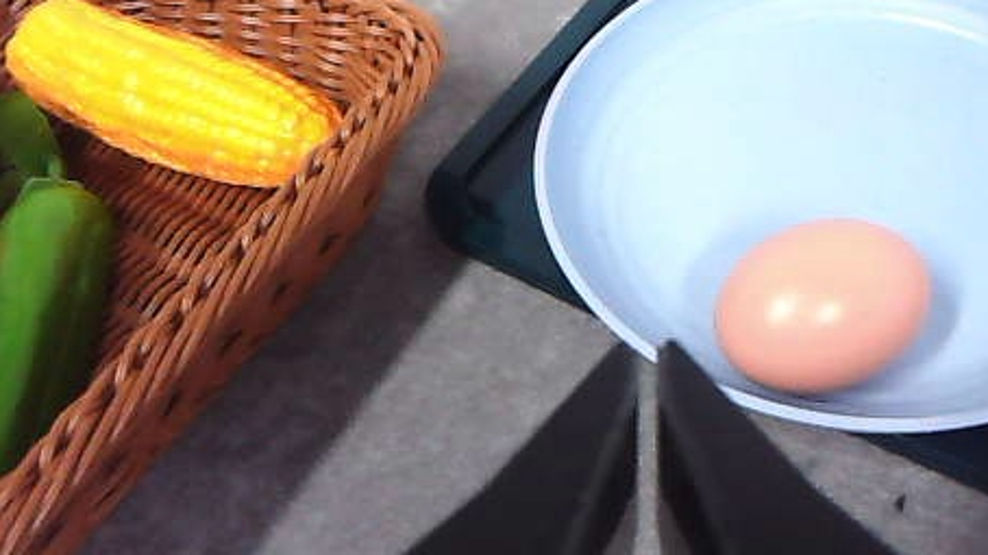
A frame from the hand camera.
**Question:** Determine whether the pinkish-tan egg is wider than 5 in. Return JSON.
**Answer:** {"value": false}

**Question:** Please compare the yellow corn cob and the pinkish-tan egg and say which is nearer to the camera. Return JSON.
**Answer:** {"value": "pinkish-tan egg"}

